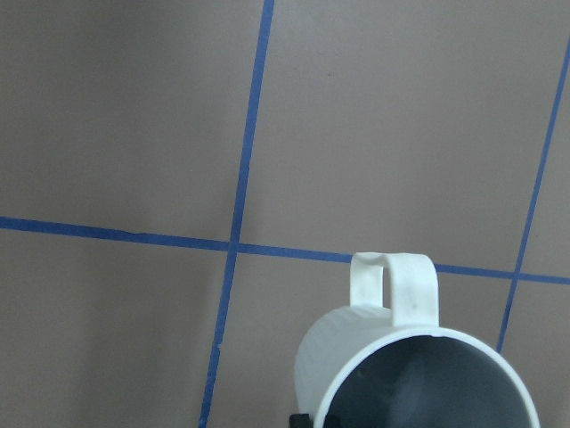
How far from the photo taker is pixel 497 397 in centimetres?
17.3

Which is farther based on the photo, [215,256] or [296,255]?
[296,255]

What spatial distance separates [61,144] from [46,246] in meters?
0.088

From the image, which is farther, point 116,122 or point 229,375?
point 229,375

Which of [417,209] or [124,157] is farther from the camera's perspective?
[417,209]

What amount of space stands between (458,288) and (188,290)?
1.104 ft

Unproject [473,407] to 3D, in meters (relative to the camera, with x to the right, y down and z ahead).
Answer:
(0.083, 0.084, 0.183)

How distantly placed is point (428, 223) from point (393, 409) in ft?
1.028

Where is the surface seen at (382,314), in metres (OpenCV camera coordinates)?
(0.044, 0.044, 0.189)

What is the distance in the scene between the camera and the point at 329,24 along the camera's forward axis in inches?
16.24

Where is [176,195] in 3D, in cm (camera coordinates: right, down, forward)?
(-10.1, -1.9, 38.7)

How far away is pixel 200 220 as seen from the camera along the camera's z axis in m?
0.399

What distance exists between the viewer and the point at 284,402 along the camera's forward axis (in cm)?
46.1

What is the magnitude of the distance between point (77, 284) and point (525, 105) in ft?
1.792

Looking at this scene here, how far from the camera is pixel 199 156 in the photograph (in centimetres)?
38.9

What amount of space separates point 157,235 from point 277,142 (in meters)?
0.147

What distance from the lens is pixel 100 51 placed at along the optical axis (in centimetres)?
34.7

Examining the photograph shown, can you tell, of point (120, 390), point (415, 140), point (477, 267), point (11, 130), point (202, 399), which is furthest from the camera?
point (477, 267)

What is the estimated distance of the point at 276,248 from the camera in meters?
0.430

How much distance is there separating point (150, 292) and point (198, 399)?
126 millimetres

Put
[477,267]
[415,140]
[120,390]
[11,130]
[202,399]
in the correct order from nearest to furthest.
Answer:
[11,130], [120,390], [202,399], [415,140], [477,267]

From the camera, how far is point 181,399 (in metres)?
0.418

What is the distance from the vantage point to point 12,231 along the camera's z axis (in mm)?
345
